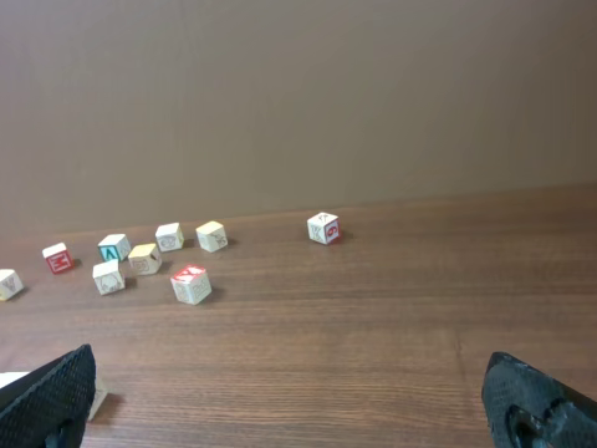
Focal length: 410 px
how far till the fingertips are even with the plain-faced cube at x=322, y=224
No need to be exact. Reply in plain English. About 40 centimeters, forward only.
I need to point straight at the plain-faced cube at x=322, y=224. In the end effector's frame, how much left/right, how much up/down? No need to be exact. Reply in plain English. Move 4 centimeters right and 15 centimeters down.
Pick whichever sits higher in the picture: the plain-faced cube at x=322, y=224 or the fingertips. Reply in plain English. The plain-faced cube at x=322, y=224 is higher in the picture.
